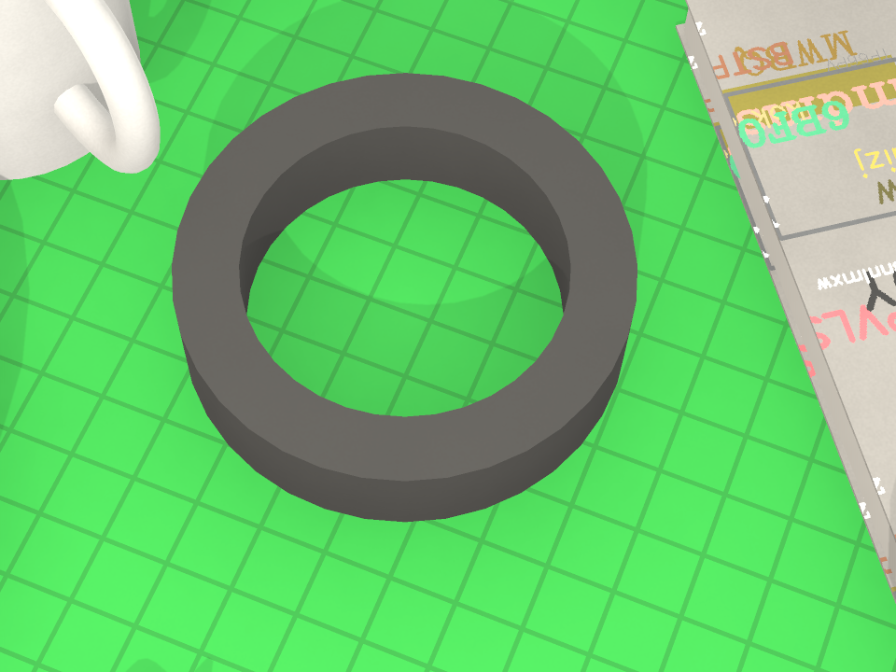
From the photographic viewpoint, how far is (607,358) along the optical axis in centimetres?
43.1

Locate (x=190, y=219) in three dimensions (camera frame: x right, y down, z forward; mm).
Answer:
(-59, -27, 445)

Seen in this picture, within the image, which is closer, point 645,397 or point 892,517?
point 892,517

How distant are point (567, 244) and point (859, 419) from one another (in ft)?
0.253

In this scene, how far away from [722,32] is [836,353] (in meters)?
0.092

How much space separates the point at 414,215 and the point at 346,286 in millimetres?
26

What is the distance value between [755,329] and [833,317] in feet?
0.074

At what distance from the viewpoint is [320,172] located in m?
0.464

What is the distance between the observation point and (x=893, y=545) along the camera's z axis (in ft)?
1.405

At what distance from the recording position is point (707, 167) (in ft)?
1.583

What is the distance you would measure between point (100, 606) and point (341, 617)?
0.054 m

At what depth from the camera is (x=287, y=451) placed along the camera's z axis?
419mm

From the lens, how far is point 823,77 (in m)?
0.477

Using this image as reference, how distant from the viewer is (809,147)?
467mm

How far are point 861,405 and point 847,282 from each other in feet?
0.104

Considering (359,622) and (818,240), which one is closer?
(359,622)

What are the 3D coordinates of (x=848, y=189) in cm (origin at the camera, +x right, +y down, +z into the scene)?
(9.6, -3.5, 46.2)

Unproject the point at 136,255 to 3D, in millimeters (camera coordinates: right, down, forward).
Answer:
(-76, -20, 468)

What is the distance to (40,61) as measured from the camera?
0.441 meters

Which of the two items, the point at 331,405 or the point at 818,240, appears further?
the point at 818,240

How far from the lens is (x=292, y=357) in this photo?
1.497 feet
